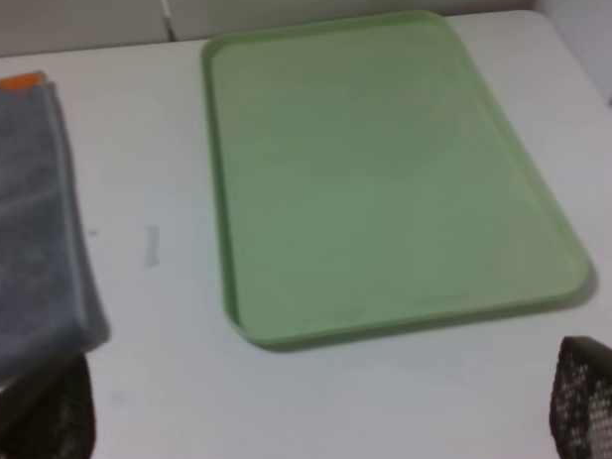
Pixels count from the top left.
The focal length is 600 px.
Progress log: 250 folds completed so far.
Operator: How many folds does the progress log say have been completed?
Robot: 250 folds
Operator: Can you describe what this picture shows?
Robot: An empty green tray lies on a white surface beside a folded dark grey cloth, with dark gripper parts at the bottom corners.
Operator: camera distance: the surface at (307, 37) less than the towel at (25, 221)?
Robot: No
Operator: Estimate how far from the lens the tray at (381, 163) is. I need it in centimeters.
Robot: 50.3 cm
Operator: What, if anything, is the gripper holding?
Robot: nothing
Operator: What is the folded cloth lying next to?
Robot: The cloth is to the left of a green tray.
